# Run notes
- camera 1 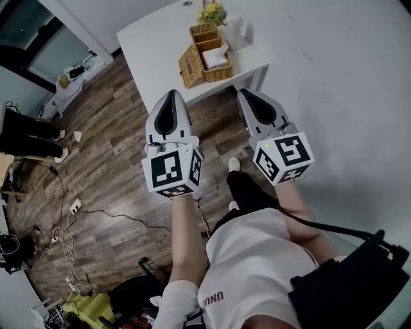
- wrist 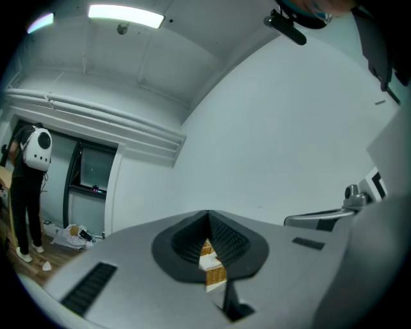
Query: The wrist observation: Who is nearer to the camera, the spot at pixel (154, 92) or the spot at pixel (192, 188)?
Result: The spot at pixel (192, 188).
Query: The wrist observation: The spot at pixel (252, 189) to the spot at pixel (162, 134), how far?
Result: 141.4 cm.
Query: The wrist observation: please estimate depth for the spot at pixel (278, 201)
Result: 38.9 cm.
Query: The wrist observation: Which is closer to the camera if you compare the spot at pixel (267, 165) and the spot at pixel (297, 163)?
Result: The spot at pixel (297, 163).
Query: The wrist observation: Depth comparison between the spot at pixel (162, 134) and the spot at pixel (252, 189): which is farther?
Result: The spot at pixel (162, 134).
